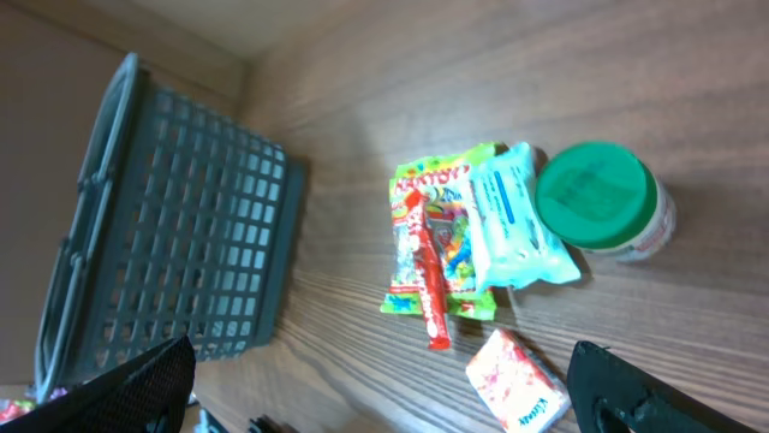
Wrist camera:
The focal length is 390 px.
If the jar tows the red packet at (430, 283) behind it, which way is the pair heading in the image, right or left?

right

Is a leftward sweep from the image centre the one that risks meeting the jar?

no

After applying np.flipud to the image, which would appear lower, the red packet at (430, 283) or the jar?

the jar

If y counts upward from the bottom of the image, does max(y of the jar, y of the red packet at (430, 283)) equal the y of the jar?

yes

